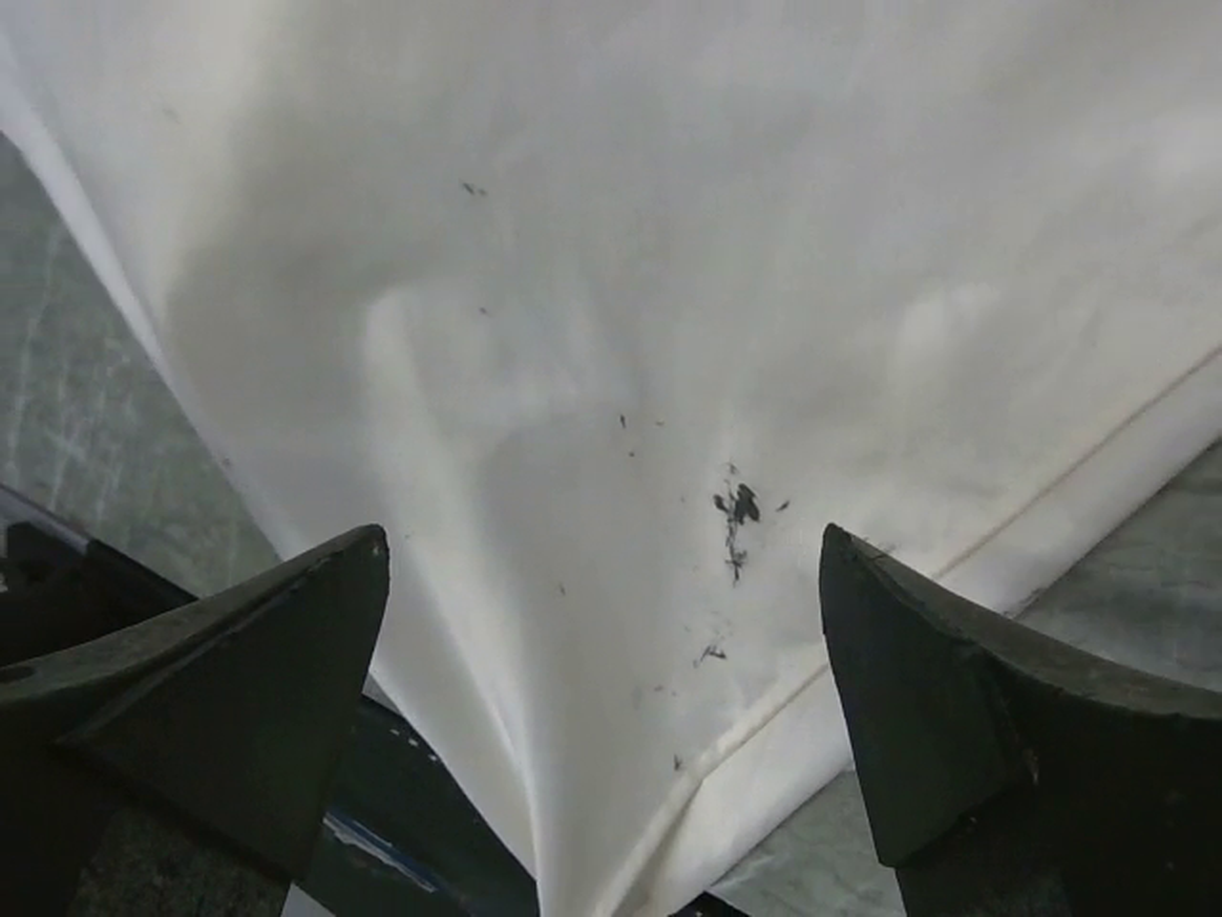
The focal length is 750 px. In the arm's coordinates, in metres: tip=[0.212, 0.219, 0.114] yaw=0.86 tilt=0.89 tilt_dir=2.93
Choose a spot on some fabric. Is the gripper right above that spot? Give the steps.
Fabric: pixel (667, 287)
Going straight down, the gripper lands at: (780, 478)
Error right in the picture ≈ -0.032 m
Error up in the picture ≈ 0.059 m
Picture right, in the arm's axes = (cos(yaw), sin(yaw)) = (cos(0.86), sin(0.86)) = (0.652, 0.758)
Picture up, in the arm's axes = (-sin(yaw), cos(yaw)) = (-0.758, 0.652)
Move = error right × picture right + error up × picture up = -0.032 × (0.652, 0.758) + 0.059 × (-0.758, 0.652) = (-0.066, 0.014) m
New position = tip + move = (0.212, 0.219) + (-0.066, 0.014) = (0.146, 0.233) m
Distance to move = √((-0.066)² + 0.014²) = 0.067 m
Lined up (within 0.02 m)? 0.067 ≥ 0.02, so no
